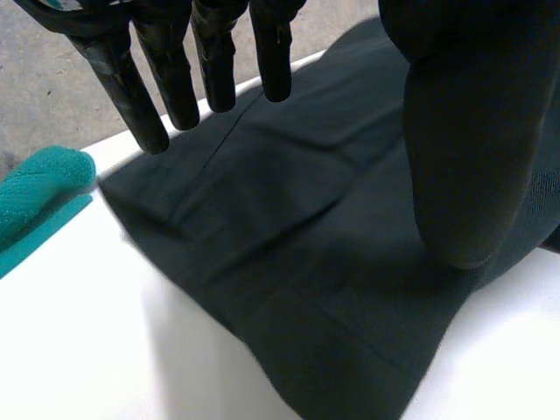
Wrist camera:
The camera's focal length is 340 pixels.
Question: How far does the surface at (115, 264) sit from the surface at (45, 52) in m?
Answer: 0.488 m or so.

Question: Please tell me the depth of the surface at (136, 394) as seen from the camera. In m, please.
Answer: It's roughly 0.159 m from the lens.

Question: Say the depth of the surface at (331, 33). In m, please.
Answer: It's roughly 0.776 m from the lens.

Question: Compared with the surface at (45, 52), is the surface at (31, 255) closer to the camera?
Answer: Yes

